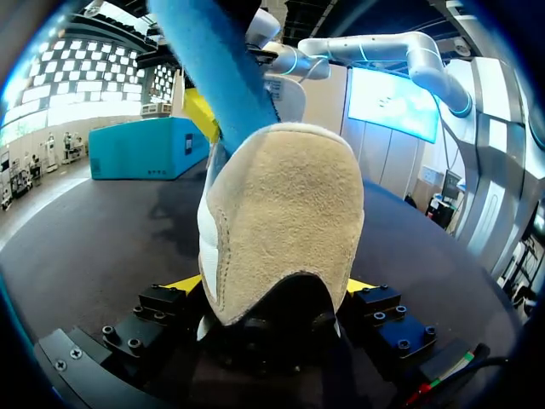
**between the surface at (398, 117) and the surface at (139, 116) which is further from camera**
surface at (139, 116)

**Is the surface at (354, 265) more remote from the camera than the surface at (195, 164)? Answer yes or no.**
no

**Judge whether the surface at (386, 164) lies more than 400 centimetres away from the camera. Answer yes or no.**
no

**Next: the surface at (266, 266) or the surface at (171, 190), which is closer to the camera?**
surface at (266, 266)

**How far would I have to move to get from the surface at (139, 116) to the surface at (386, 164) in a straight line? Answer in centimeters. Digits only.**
524.7

